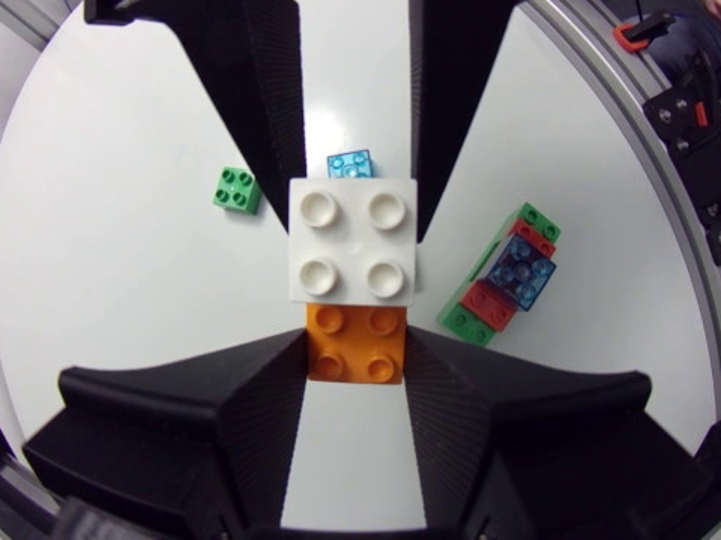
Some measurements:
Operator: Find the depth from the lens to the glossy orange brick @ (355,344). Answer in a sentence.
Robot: The glossy orange brick @ (355,344) has a depth from the camera of 0.10 metres.
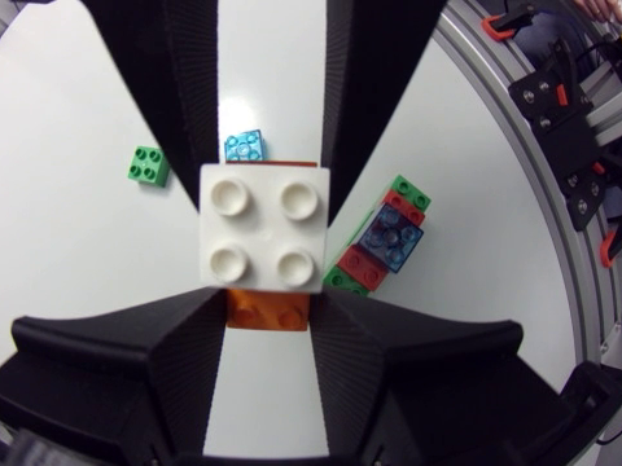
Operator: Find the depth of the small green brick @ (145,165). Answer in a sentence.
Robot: The small green brick @ (145,165) has a depth from the camera of 0.22 metres.
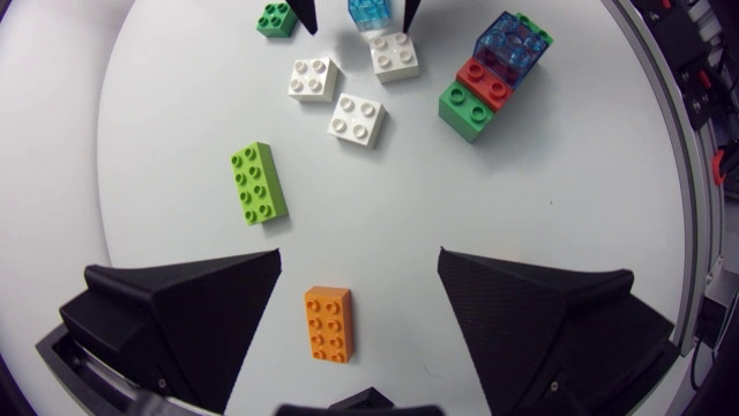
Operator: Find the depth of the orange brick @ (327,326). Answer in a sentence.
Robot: The orange brick @ (327,326) has a depth from the camera of 0.18 metres.
